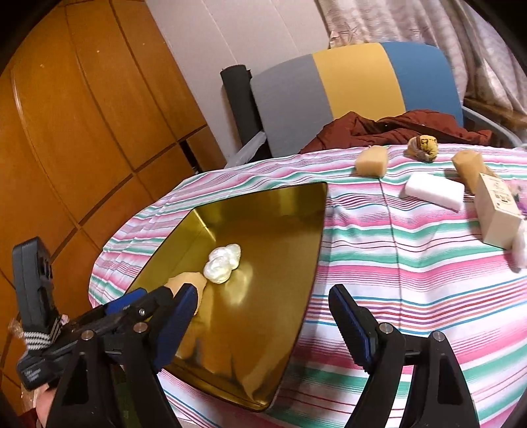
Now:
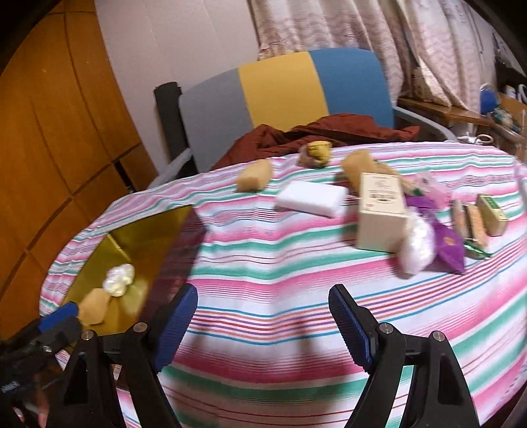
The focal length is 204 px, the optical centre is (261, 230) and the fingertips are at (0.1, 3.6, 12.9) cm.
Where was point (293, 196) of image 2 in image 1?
[422, 186]
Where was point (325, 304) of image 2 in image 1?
[473, 291]
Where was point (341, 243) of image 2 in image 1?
[471, 236]
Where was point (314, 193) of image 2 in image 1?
[440, 186]
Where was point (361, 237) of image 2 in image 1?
[488, 232]
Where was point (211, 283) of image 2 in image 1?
[363, 270]
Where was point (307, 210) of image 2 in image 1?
[436, 201]
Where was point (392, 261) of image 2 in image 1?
[508, 256]
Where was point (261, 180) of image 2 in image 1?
[384, 167]
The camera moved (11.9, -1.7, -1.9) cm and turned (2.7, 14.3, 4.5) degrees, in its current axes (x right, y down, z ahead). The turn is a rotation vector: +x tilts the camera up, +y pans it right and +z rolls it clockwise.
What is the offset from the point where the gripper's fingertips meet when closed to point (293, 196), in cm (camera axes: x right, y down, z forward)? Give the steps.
Same point in image 1: (422, 186)
Lens distortion: too large to triangulate
Depth by eye ~ 28.9 cm
Right of the camera ~ 4.6 cm
Down from the camera ~ -5.0 cm
From the fingertips = (right, down, depth) - fingertips = (4.6, -5.0, 28.9) - (0.1, 3.6, 12.9) = (4.5, -8.6, 16.0) cm
Between the fingers? no
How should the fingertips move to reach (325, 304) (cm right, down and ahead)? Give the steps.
Same point in image 1: (473, 291)
Lens distortion: too large to triangulate
Depth by eye ~ 17.3 cm
Right of the camera ~ 5.8 cm
Down from the camera ~ 6.8 cm
From the fingertips = (right, down, depth) - fingertips = (5.8, 6.8, 17.3) - (0.1, 3.6, 12.9) = (5.7, 3.2, 4.4) cm
Between the fingers? no
